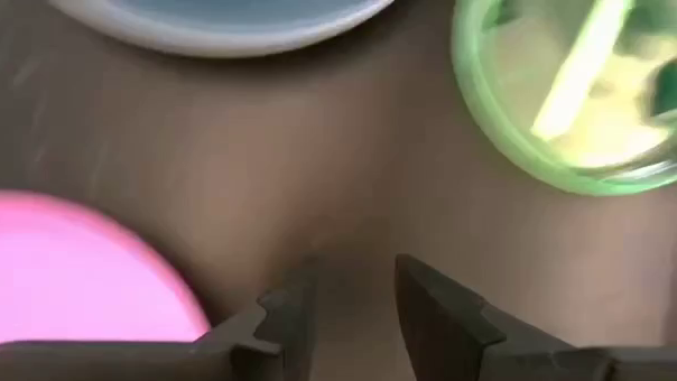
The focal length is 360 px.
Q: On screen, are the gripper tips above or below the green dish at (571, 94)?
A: Below
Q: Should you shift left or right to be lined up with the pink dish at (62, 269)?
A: Left
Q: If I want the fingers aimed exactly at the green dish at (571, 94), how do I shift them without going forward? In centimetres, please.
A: Right: 14 centimeters, up: 4 centimeters
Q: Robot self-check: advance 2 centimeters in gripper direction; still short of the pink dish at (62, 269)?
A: Yes
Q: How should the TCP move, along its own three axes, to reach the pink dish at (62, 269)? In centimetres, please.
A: Left: 13 centimeters, down: 3 centimeters, forward: 5 centimeters
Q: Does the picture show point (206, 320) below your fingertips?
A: Yes
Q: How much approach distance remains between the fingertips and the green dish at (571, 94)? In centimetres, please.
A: About 12 centimeters
